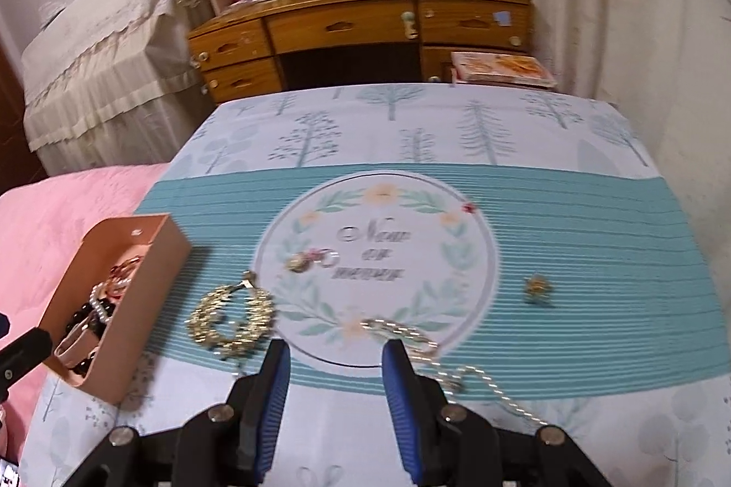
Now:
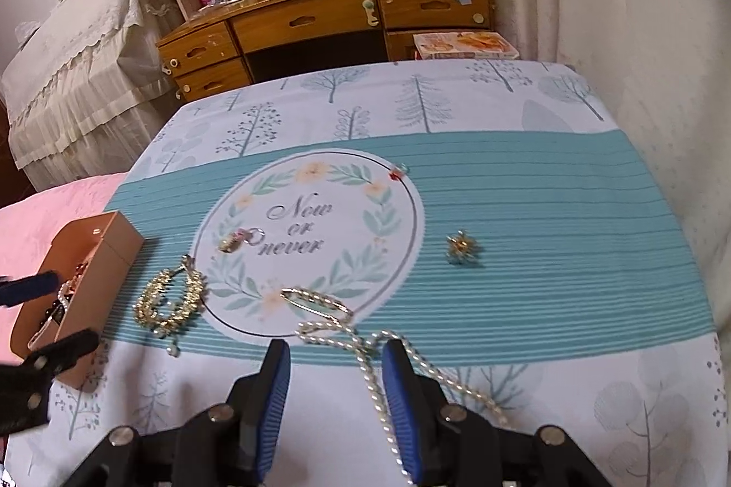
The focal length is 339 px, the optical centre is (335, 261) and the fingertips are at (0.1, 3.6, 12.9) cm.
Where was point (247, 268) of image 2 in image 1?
[322, 292]
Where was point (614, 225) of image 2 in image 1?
[658, 272]
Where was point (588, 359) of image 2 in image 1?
[635, 394]
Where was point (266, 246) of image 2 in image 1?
[340, 270]
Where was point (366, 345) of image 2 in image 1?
[453, 379]
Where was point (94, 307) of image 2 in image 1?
[138, 317]
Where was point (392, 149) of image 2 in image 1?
[461, 179]
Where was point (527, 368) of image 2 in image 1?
[589, 401]
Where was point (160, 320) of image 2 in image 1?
[223, 341]
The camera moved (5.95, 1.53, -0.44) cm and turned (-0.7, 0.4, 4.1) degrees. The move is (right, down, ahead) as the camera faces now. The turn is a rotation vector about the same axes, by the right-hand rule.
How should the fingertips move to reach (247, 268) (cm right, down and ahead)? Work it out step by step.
Match in image 1: (322, 292)
Lens distortion: small
Without the rotation = (322, 292) rotated by (0.7, -0.4, -4.1) degrees = (322, 289)
Shift in x = 322 - 247 = 75 px
Pixels from centre = 322 - 335 = -13 px
Depth = (focal length * move right - pixels from centre * move ahead) / shift = (339 * 5.95 - (-13) * (-0.44)) / 75 = (2017.05 - 5.72) / 75 = 2011.33 / 75 = 26.8 cm
Right of the camera: about -7.1 cm
Down from the camera: about 0.6 cm
From the fingertips = (right, down, depth) - fingertips = (-7.1, 0.6, 26.8) - (0.1, 3.6, 12.9) = (-7.2, -3.0, 13.9) cm
Is that point where the fingertips would close? no
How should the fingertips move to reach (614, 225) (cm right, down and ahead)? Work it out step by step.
Match in image 1: (658, 272)
Lens distortion: too large to triangulate
Depth by eye: about 20.2 cm
Right of the camera: about 22.3 cm
Down from the camera: about -2.9 cm
From the fingertips = (right, down, depth) - fingertips = (22.3, -2.9, 20.2) - (0.1, 3.6, 12.9) = (22.2, -6.5, 7.3) cm
Is that point where the fingertips would close? no
